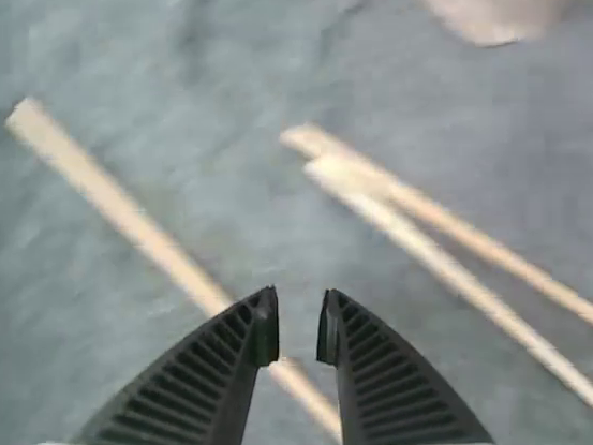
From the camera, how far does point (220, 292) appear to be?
0.585 feet

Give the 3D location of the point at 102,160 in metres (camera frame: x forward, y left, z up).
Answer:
(0.177, 0.069, 0.022)

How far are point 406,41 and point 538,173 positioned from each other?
0.073 m

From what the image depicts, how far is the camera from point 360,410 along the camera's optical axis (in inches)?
3.51

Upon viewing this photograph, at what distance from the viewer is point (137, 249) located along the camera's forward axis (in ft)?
0.579

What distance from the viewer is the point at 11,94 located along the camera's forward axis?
176 mm

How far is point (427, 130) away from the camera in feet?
0.610

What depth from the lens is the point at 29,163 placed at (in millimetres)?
175

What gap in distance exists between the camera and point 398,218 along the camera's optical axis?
7.21 inches

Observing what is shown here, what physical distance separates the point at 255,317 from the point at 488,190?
0.115m

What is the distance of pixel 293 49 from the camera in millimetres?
183

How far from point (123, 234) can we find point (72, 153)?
0.110ft

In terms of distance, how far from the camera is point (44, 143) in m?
0.176

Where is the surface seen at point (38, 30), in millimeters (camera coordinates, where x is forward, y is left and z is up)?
(178, 92, 68)

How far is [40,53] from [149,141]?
4.9 centimetres

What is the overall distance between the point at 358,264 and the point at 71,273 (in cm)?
10.3

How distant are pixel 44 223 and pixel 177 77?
7.0 cm

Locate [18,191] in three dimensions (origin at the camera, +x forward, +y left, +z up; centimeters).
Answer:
(17.5, 9.7, 1.1)
